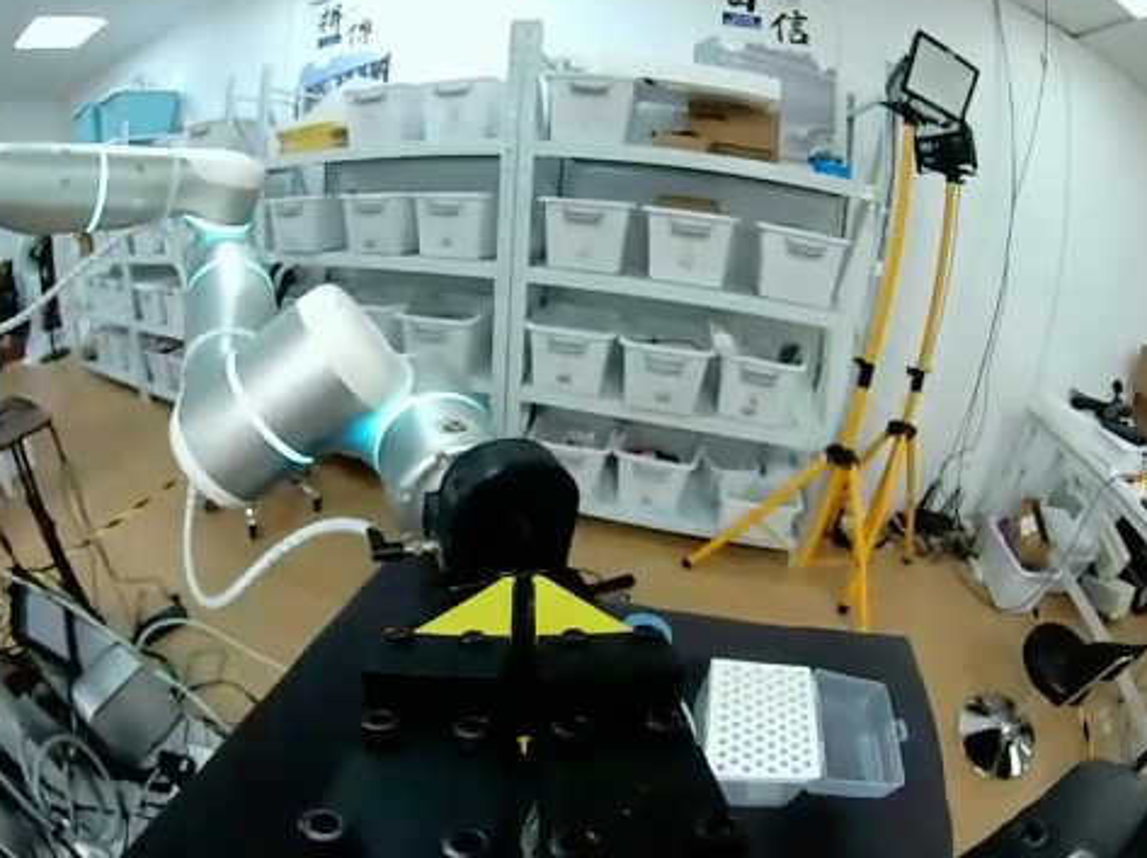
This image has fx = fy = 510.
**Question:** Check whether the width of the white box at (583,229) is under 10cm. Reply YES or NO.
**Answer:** NO.

